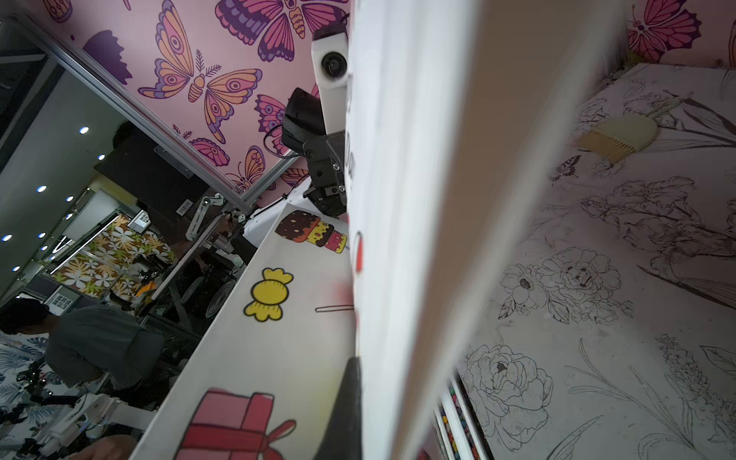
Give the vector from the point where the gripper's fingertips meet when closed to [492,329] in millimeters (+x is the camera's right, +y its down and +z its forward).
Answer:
(247, 133, 394)

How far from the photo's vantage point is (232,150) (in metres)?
0.700

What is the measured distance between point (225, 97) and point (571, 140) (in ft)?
2.784

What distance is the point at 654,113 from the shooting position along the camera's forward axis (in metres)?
0.532

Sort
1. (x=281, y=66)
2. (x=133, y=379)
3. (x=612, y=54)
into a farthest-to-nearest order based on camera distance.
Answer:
(x=133, y=379)
(x=612, y=54)
(x=281, y=66)

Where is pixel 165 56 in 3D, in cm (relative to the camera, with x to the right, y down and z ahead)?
(-44.2, -35.4, 58.0)

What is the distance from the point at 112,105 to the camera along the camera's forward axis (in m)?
0.597

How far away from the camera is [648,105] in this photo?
54.8 centimetres

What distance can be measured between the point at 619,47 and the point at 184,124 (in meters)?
1.123

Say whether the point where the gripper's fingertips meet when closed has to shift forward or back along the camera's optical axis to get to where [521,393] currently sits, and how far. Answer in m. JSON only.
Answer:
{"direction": "forward", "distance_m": 0.311}

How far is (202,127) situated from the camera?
26.12 inches

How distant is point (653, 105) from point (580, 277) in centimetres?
40.7

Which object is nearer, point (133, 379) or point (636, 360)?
point (636, 360)

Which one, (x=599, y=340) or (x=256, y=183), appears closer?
(x=599, y=340)

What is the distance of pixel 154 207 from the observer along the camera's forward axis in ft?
2.478

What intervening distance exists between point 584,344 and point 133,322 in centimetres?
295.4

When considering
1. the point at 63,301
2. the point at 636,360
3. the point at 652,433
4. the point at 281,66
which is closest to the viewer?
the point at 652,433

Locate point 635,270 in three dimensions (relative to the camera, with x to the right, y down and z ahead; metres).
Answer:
(0.432, 0.065, 0.407)

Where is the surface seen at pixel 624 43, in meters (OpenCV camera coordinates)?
(0.666, -0.429, 0.652)

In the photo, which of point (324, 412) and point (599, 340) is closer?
point (324, 412)

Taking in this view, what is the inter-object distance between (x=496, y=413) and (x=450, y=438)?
8.8 cm

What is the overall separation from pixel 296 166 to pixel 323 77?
54.7cm

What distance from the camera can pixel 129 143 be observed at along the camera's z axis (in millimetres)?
712

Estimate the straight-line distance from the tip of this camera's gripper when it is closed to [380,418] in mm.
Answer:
28

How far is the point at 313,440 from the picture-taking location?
0.085m

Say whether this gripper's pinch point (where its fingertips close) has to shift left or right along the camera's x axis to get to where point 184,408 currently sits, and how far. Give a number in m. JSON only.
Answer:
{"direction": "left", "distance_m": 0.058}

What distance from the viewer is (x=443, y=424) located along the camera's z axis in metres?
0.450
